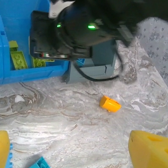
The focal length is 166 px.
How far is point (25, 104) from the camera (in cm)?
38.0
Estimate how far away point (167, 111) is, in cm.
57.8
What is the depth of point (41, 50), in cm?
23.6
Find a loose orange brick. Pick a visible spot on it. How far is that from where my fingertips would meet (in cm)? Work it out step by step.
Where the fingertips would meet: pixel (68, 139), depth: about 9.3 cm
Loose orange brick: pixel (110, 104), depth: about 44.4 cm
Ahead = object depth - fingertip depth = 44.4 - 9.3 = 35.1 cm
Right of the fingertips: about 11.7 cm
Down from the fingertips: about 3.6 cm
Straight-line distance = sqrt(ahead^2 + right^2 + down^2) = sqrt(35.1^2 + 11.7^2 + 3.6^2) = 37.2 cm
